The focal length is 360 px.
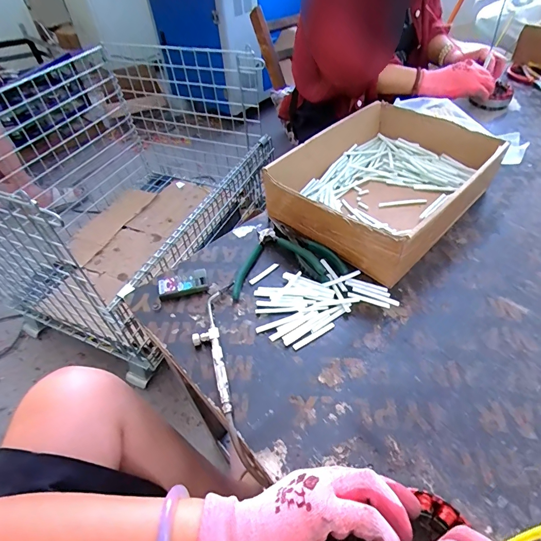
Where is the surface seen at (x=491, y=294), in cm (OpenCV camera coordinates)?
(28.6, 3.2, 46.3)

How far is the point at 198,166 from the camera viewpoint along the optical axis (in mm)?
1469

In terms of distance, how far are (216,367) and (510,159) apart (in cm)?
59.5

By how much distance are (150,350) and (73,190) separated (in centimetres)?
93.0

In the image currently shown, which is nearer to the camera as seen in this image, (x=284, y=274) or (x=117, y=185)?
(x=284, y=274)

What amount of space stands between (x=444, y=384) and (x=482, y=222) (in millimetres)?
300

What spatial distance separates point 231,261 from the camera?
1.745 feet

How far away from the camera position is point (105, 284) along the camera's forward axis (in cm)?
118.4

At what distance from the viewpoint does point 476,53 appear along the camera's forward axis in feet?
2.662

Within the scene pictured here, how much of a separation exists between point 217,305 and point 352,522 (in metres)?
0.290

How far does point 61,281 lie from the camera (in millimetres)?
845

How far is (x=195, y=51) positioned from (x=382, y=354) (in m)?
1.068

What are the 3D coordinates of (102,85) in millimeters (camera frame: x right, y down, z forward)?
(-648, -715, 1380)

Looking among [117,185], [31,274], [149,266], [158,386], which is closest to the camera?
[149,266]

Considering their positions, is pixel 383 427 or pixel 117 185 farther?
pixel 117 185

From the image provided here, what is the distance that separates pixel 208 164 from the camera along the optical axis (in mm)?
1467

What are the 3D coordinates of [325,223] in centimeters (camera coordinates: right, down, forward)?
(7.5, -6.5, 49.0)

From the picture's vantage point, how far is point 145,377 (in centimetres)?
102.4

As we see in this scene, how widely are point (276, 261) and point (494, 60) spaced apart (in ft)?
2.391

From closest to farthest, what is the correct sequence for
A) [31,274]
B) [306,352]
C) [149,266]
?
[306,352] < [149,266] < [31,274]

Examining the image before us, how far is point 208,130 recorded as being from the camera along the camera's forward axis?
131.4cm

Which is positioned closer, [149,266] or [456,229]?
[456,229]

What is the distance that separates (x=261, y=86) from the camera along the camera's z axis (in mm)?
1134
